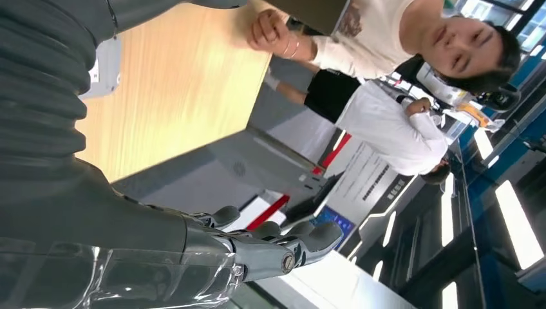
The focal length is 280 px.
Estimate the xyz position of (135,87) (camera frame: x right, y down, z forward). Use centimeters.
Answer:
(-20.5, -10.5, 41.4)

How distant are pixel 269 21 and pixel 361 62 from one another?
1.548 ft

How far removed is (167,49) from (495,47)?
0.78 meters

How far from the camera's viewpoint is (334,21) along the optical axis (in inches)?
11.05

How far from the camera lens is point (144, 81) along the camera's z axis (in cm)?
42.1

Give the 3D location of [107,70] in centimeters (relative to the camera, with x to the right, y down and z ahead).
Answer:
(-19.6, -10.4, 32.6)

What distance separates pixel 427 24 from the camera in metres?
0.78

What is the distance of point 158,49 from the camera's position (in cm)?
41.1

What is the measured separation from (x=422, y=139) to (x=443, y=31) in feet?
2.42

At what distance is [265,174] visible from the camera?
1.49 metres

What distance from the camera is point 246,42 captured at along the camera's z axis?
1.905ft

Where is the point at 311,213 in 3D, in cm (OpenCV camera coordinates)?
(18.8, 26.2, 131.7)

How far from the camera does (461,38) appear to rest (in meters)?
0.72

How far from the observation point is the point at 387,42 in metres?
0.86

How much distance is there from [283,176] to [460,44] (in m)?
0.95

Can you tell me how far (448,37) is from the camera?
73.4 cm
